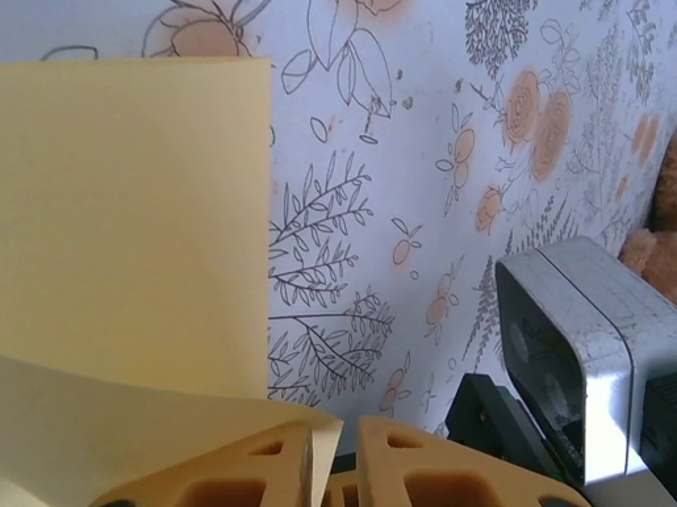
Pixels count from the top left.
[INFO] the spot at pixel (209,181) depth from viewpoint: 92 millimetres
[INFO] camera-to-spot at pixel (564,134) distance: 242 millimetres
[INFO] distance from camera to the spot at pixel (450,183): 171 millimetres
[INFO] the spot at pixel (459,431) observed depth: 173 millimetres
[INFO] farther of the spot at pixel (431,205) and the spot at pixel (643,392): The spot at pixel (431,205)
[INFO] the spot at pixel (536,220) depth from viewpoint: 249 millimetres
